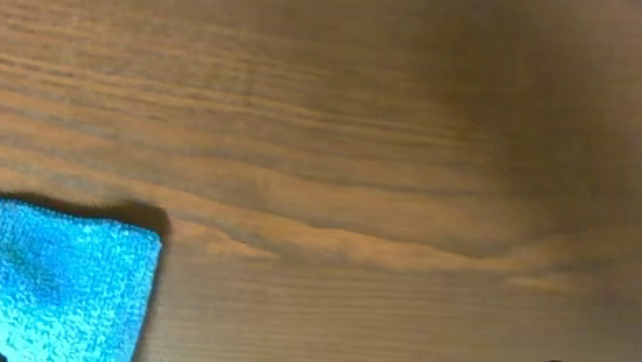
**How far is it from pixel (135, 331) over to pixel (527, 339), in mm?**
About 232 millimeters apart.

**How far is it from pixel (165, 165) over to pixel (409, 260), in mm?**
About 151 millimeters apart.

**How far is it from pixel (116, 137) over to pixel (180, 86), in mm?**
About 46 millimeters apart.

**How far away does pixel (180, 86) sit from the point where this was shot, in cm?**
It's 29.5 centimeters away.

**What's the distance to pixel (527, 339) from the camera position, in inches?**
Around 13.1 inches.

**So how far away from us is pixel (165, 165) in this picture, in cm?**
Approximately 28.9 centimeters.

